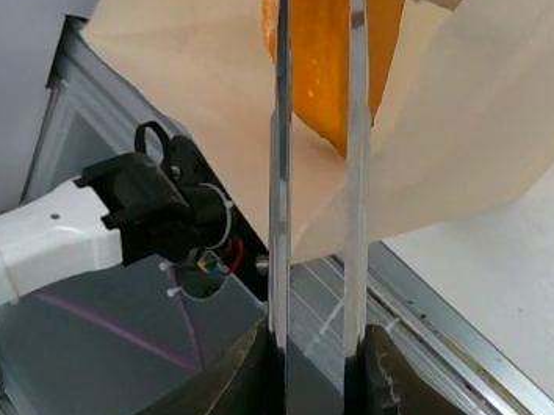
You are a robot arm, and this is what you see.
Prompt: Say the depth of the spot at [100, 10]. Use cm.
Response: 23.5

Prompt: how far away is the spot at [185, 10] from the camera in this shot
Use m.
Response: 0.238

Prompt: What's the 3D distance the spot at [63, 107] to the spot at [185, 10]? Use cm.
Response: 62.1

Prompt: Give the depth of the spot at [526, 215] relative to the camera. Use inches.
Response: 17.4

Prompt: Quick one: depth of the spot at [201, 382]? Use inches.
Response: 4.0

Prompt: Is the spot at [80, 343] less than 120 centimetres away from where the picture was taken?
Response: Yes.

